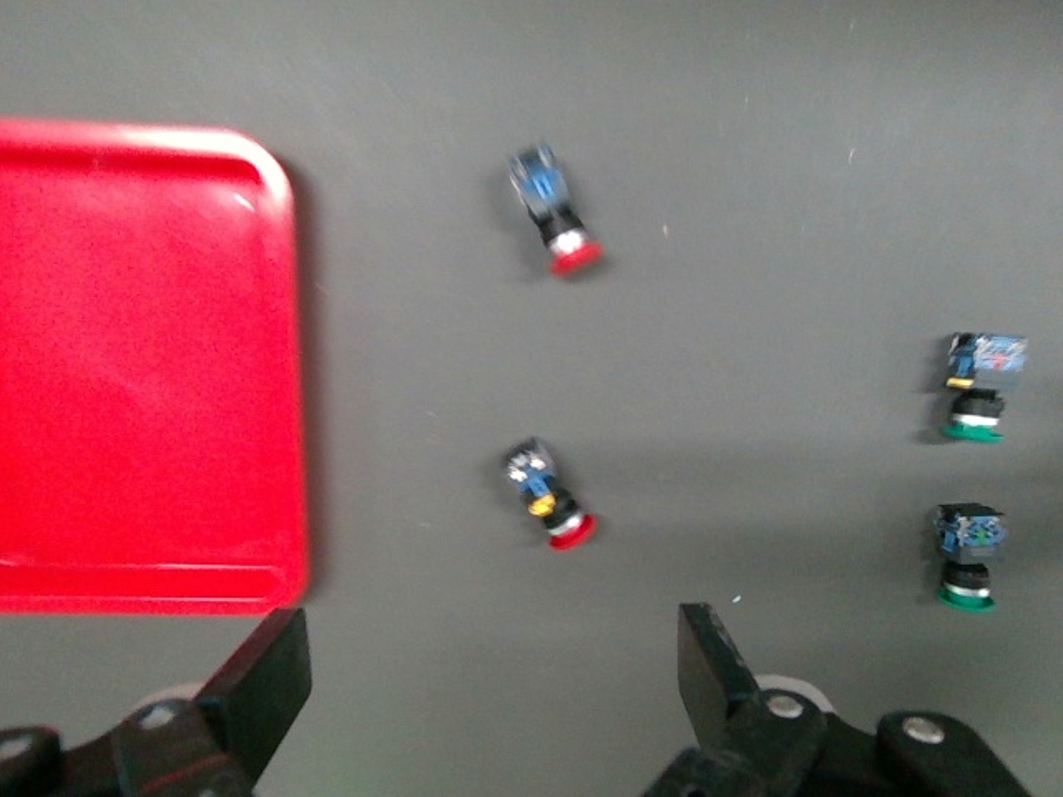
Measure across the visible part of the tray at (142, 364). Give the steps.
Actual size ≈ 33.5 cm
Edge pixels: (155, 125), (155, 613)
Apparent size = 613 - 125 = 488 px
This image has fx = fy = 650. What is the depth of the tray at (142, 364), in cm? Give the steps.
Depth = focal length × actual size / apparent size = 650 × 33.5 / 488 = 44.6 cm
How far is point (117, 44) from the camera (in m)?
0.413
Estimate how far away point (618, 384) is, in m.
0.468
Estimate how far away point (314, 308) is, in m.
0.449
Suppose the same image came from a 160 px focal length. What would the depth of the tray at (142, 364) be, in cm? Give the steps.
Depth = focal length × actual size / apparent size = 160 × 33.5 / 488 = 11.0 cm
